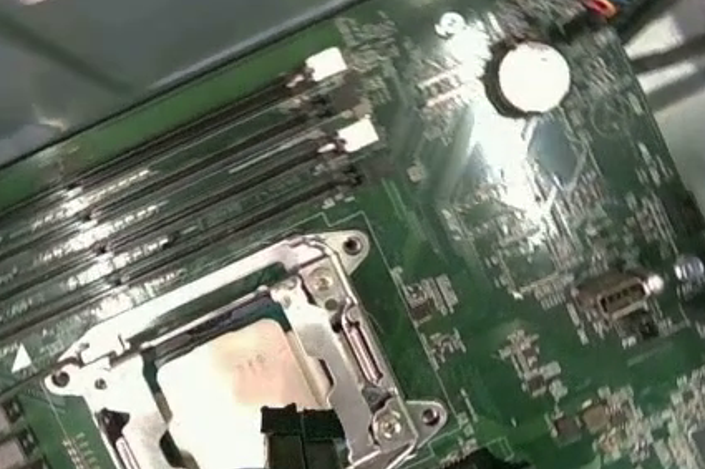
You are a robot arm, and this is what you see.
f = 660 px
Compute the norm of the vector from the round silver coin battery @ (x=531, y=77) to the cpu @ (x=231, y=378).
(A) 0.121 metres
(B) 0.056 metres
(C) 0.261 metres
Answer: (A) 0.121 metres
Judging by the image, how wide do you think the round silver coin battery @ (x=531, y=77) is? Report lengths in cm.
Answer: 2.0 centimetres.
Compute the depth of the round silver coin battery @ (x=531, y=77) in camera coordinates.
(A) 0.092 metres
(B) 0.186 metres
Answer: (B) 0.186 metres
